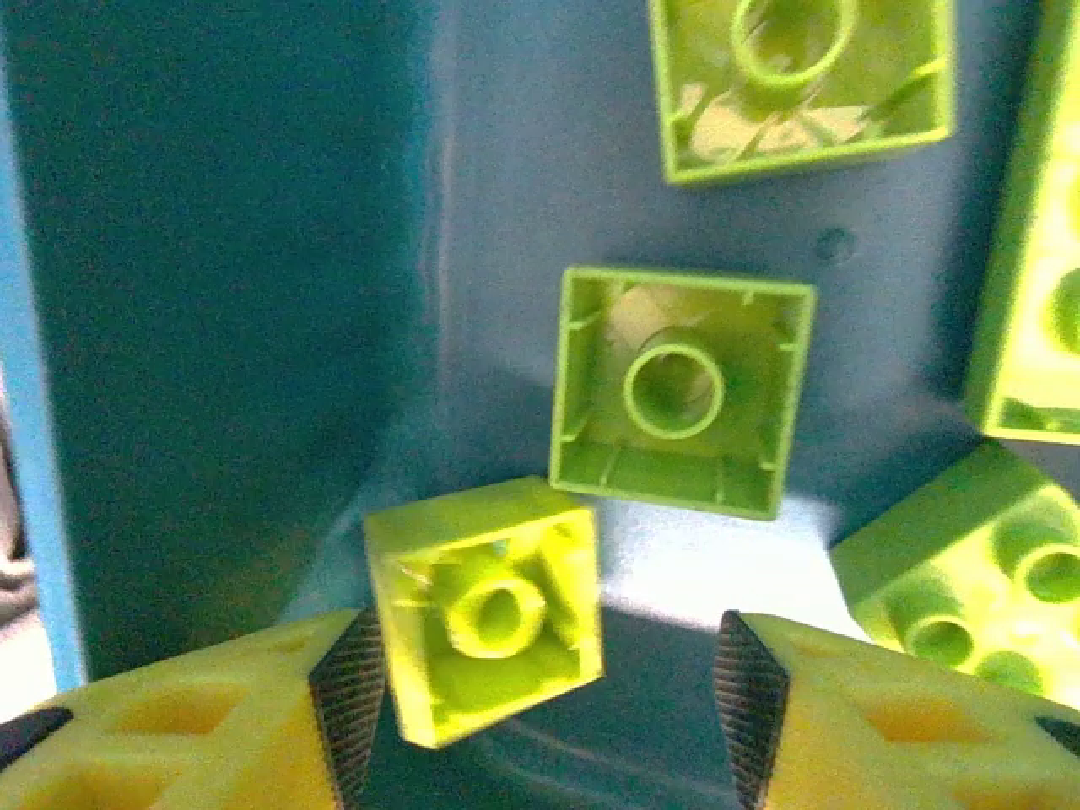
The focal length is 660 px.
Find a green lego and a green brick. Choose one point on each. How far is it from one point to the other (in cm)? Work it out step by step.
Green lego: pixel (711, 355), depth ≈ 9.5 cm
Green brick: pixel (770, 85), depth ≈ 7.8 cm
Gap across the image ≈ 3.1 cm
Depth gap = 9.5 - 7.8 = 1.7 cm
Distance = √(gap across the image² + depth gap²) = √(3.1² + 1.7²) = 3.5 cm
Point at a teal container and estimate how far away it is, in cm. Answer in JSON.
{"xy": [294, 223], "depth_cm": 8.8}
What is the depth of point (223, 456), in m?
0.082
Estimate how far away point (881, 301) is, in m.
0.100
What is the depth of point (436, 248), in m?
0.115
